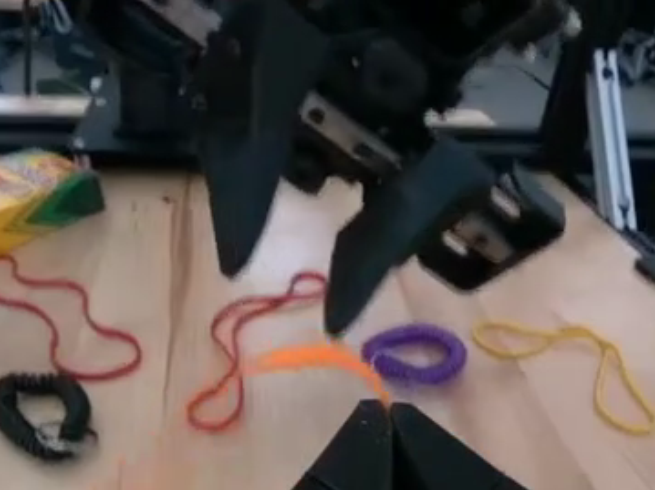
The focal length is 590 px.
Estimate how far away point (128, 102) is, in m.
0.470
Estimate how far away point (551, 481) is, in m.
0.256
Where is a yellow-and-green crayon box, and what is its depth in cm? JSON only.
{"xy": [4, 199], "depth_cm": 36.6}
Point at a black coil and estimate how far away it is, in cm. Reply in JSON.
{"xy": [61, 387], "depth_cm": 26.5}
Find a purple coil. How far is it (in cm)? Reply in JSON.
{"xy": [416, 334], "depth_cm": 32.0}
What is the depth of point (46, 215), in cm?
38.4
